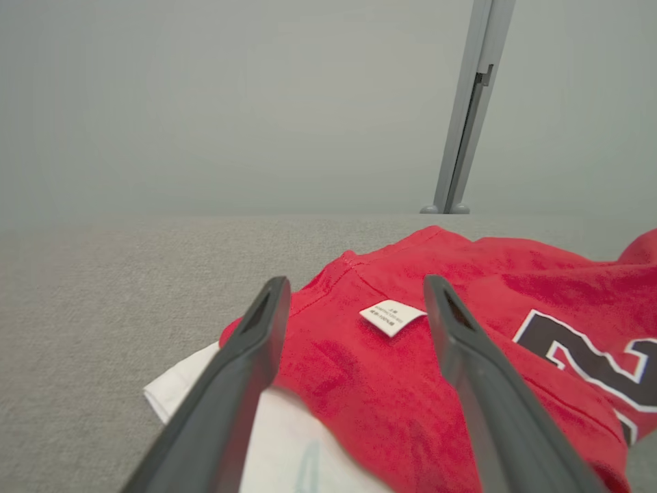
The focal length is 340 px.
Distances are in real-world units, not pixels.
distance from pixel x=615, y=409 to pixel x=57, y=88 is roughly 75.9 cm
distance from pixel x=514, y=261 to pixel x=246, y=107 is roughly 49.8 cm
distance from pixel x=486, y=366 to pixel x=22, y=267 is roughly 38.4 cm
